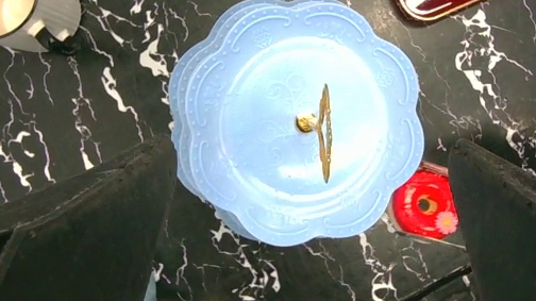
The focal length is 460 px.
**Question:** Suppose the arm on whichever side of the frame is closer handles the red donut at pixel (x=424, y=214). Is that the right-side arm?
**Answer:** yes

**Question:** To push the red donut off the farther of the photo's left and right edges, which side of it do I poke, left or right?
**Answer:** right

